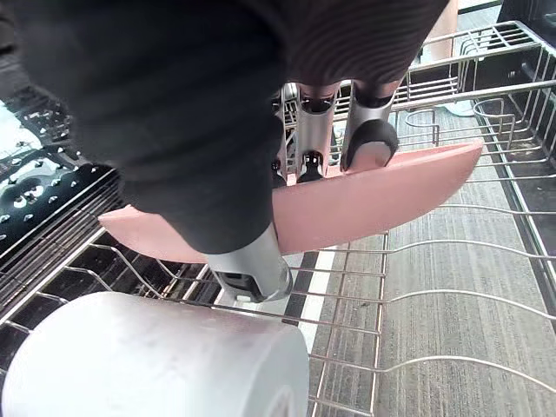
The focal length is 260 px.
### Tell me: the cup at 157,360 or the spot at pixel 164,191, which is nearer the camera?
The spot at pixel 164,191 is nearer the lens.

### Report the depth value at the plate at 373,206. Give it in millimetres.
Looks like 95 millimetres.

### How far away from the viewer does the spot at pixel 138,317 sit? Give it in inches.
About 4.4 inches.

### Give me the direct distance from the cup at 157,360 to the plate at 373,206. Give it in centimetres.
My estimate is 9.4 centimetres.

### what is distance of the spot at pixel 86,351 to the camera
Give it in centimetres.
Looks like 9.9 centimetres.

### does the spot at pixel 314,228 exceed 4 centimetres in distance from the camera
Yes.

